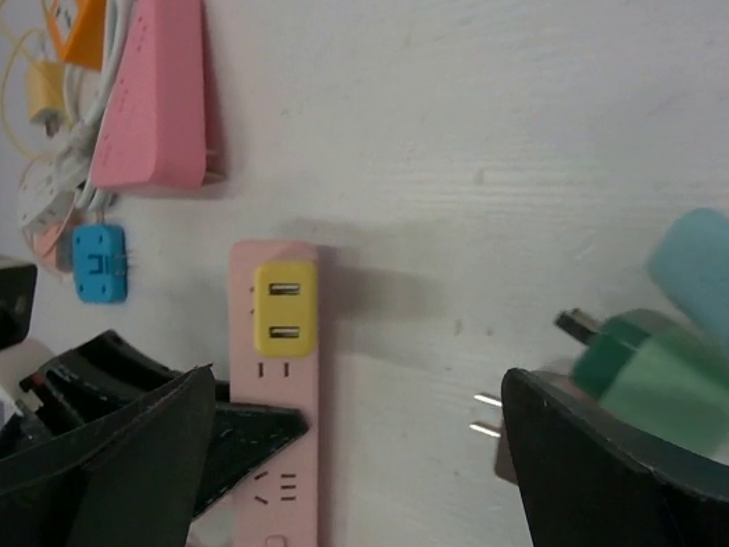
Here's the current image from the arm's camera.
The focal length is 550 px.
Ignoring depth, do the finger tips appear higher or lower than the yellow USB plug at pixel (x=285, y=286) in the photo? lower
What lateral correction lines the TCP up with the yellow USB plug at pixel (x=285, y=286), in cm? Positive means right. -3.0
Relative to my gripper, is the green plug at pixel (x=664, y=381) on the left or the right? right
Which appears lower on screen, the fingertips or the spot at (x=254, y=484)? the spot at (x=254, y=484)
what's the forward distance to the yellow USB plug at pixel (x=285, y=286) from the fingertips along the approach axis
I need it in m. 0.070
